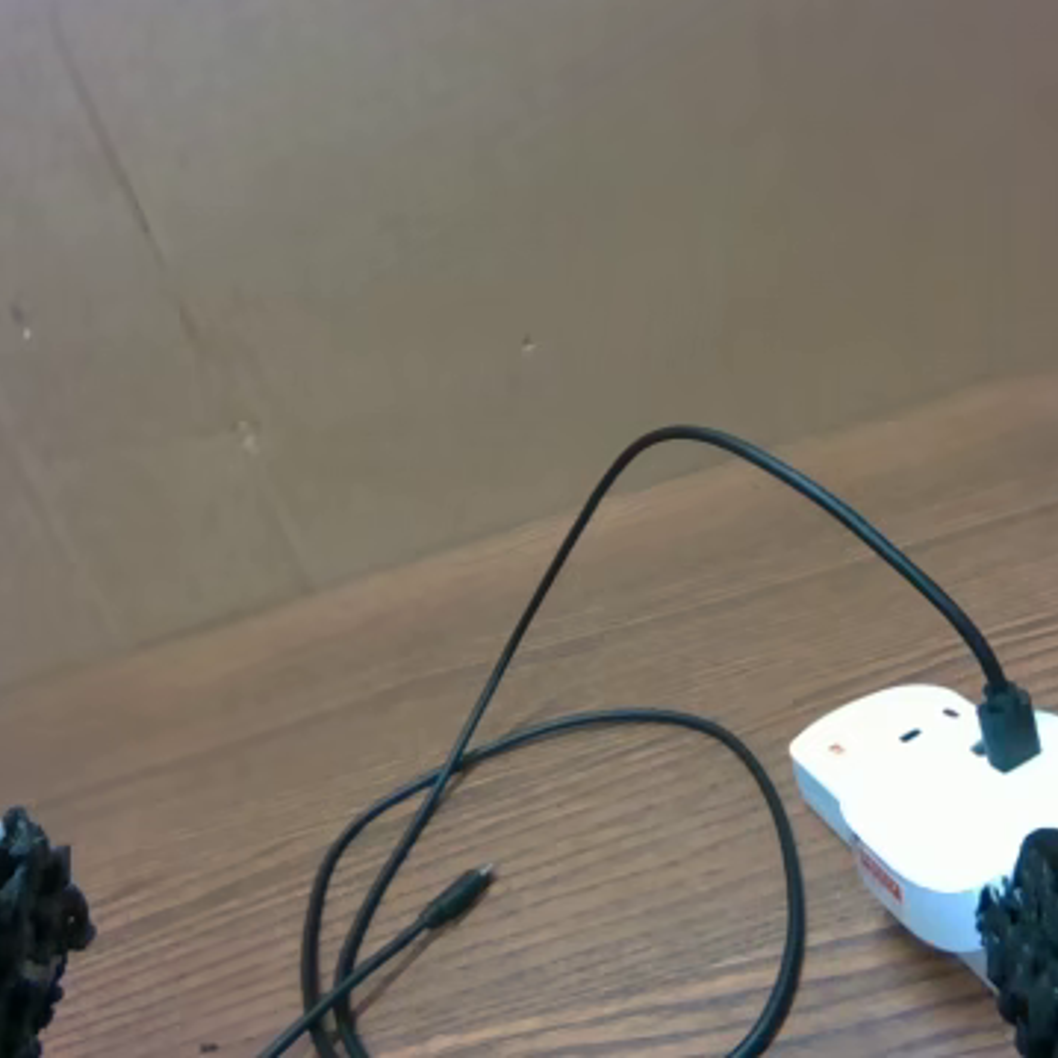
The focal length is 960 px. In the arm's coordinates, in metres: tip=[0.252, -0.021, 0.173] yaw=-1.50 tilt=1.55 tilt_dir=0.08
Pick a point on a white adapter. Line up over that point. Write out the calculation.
White adapter: pixel (932, 817)
Spot straight below the gripper: below the image
Offset right in the image: about 0.065 m
Offset up in the image: about 0.130 m
Image right, in the arm's axes = (cos(yaw), sin(yaw)) = (cos(-1.50), sin(-1.50)) = (0.071, -0.997)
Image up, in the arm's axes = (-sin(yaw), cos(yaw)) = (0.997, 0.071)
Move = offset right * image right + offset up * image up = 0.065 * (0.071, -0.997) + 0.130 * (0.997, 0.071) = (0.134, -0.056) m
Target = tip + move = (0.252, -0.021) + (0.134, -0.056) = (0.386, -0.077) m
Distance to move = sqrt(0.134^2 + (-0.056)^2) = 0.145 m
Lined up to begin with (within 0.02 m)? 0.145 >= 0.02, so no
